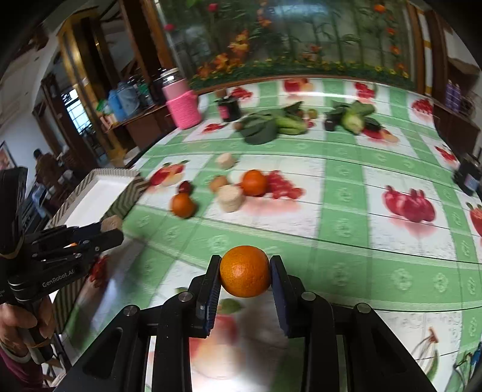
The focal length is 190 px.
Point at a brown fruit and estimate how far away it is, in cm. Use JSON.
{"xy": [183, 207], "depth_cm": 22.0}
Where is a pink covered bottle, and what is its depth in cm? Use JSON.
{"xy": [181, 99], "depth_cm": 41.4}
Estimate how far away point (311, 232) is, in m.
0.180
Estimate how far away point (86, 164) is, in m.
2.536
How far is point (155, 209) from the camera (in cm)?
26.5
